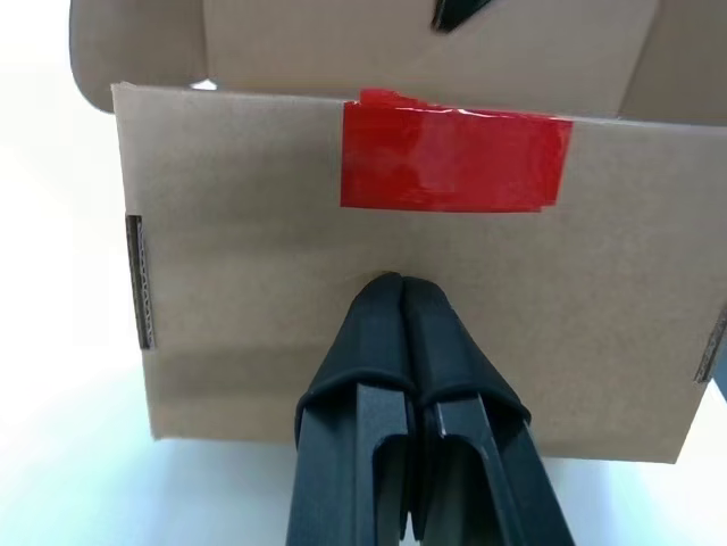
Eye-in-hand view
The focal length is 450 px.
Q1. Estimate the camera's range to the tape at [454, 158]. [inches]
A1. It's roughly 3.7 in from the lens.

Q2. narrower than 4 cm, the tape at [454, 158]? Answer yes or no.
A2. Yes.

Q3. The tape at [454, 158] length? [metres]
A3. Estimated 0.047 m.

